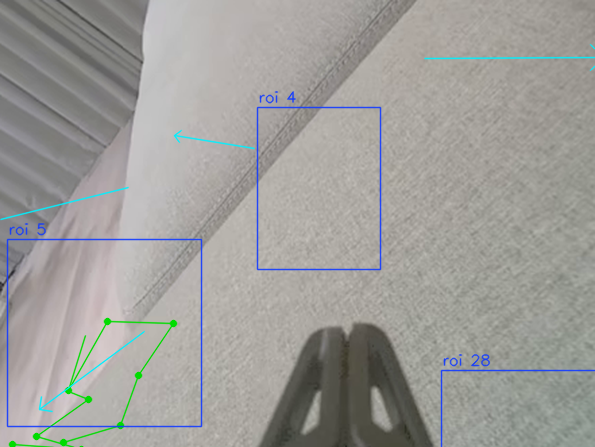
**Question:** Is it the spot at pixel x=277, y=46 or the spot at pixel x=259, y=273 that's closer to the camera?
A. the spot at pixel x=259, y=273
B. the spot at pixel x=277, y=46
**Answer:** A

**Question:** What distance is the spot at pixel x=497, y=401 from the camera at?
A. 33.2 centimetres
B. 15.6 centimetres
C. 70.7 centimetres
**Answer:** B

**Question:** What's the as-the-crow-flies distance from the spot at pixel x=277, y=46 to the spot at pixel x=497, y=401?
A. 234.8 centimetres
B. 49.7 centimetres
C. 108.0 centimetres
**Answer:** B

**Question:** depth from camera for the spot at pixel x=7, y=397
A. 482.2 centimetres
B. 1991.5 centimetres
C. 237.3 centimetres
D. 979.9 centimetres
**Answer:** C

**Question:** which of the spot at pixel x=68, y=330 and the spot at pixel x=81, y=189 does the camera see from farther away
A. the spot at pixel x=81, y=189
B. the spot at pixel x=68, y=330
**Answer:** A

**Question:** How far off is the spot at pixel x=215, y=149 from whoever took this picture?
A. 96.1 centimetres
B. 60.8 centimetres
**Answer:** B

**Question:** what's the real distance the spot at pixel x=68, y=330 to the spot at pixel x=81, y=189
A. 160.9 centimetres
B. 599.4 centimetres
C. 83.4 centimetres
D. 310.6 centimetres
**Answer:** A

